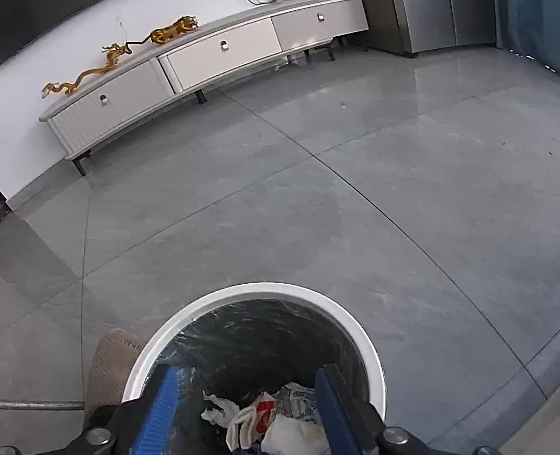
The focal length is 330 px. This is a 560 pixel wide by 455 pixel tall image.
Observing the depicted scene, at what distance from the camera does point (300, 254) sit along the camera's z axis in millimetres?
735

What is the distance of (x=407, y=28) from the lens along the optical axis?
146.1cm

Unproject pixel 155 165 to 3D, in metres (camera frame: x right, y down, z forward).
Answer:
(-0.503, -0.270, 1.299)

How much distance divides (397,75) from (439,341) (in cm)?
135.1

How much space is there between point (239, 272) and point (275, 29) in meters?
1.40

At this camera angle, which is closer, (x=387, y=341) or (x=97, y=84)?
(x=387, y=341)

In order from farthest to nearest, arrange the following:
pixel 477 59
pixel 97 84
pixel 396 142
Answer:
pixel 477 59 > pixel 97 84 > pixel 396 142

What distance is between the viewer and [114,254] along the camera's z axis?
923 millimetres

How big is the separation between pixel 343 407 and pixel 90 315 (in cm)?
85.9

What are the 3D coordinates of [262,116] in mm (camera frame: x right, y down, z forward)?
(-63, -472, 1361)

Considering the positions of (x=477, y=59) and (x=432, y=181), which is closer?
(x=432, y=181)

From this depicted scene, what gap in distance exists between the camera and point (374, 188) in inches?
33.24

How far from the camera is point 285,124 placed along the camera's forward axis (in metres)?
1.25

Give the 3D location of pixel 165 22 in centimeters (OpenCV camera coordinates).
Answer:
(-57.4, -115.6, 149.1)

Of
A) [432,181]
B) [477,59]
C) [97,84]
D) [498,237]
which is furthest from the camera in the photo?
[477,59]

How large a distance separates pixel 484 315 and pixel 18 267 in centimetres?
158.9

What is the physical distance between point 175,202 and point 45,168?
124.8 cm

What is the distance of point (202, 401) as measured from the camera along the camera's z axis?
35.7cm

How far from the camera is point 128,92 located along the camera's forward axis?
4.593ft

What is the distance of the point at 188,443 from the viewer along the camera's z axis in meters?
0.30

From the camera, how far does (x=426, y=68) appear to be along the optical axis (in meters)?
1.47

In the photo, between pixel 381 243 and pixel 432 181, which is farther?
pixel 432 181

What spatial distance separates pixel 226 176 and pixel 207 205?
14.3 centimetres
